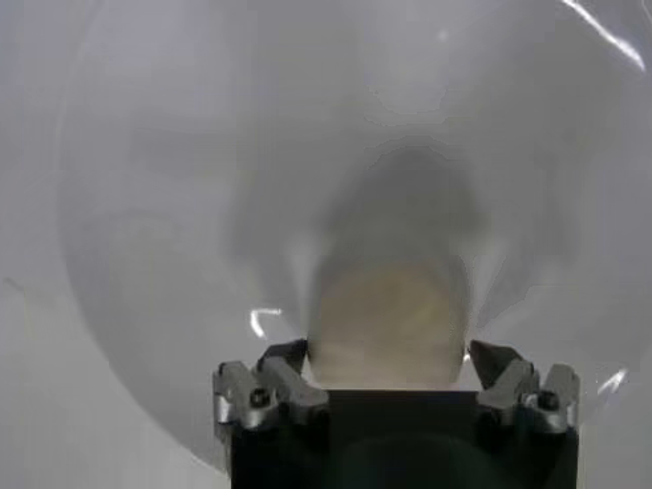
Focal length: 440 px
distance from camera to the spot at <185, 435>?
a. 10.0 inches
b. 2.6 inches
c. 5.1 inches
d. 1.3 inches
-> a
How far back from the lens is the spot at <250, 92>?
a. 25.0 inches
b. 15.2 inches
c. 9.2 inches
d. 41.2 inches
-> c
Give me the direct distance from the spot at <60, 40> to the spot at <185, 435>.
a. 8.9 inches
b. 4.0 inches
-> a
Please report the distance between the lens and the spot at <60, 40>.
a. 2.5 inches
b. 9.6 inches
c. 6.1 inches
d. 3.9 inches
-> b
